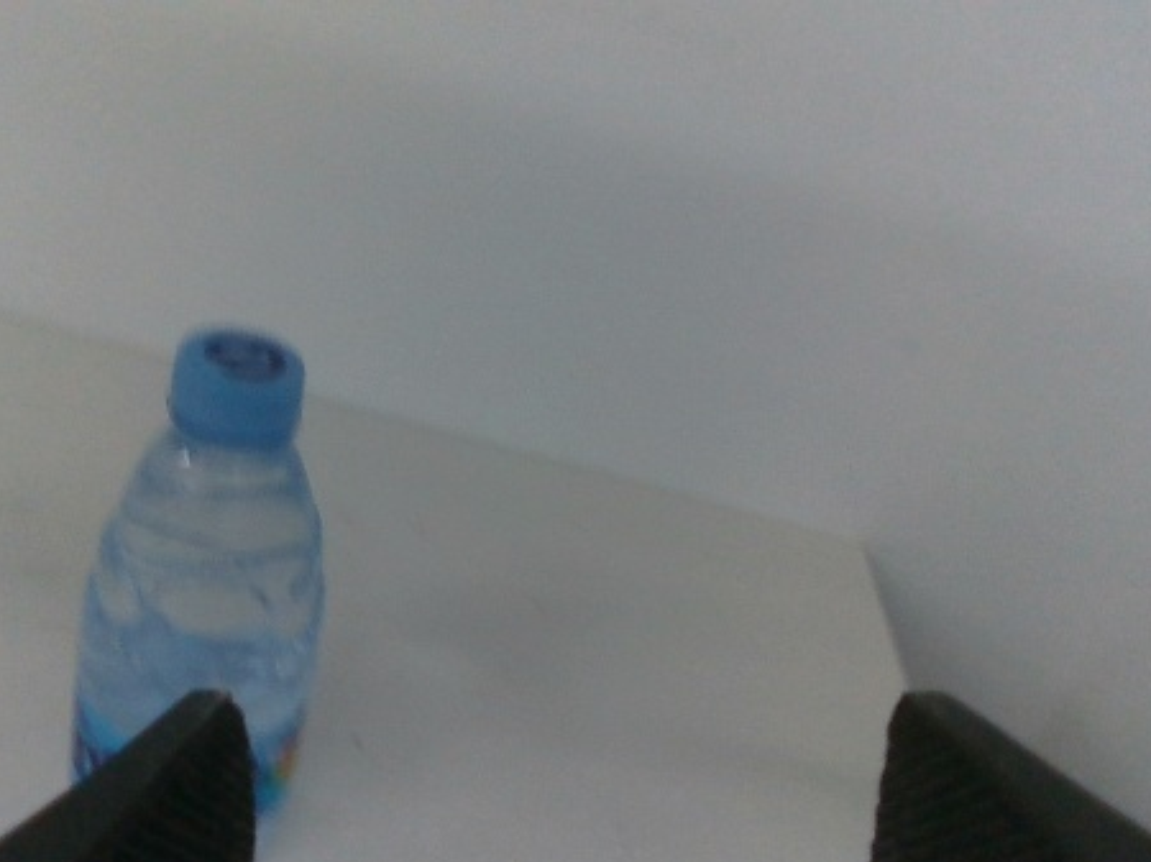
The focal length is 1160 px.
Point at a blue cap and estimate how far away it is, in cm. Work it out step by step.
Location: (241, 372)
Edges: (171, 379), (300, 397)
Span in the image = √((300 - 171)² + (397 - 379)²) = 130 px
Physical span ≈ 3.2 cm
Distance from the camera = focal length × physical span / span in the image = 1160 × 3.2 / 130 = 28.6 cm
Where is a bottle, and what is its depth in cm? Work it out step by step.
Location: (167, 650)
Edges: (97, 550), (319, 601)
Span in the image = √((319 - 97)² + (601 - 550)²) = 228 px
Physical span ≈ 6.2 cm
Distance from the camera = focal length × physical span / span in the image = 1160 × 6.2 / 228 = 31.5 cm
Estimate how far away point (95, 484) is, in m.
0.483
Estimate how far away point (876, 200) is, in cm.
52.6
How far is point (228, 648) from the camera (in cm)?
30.9
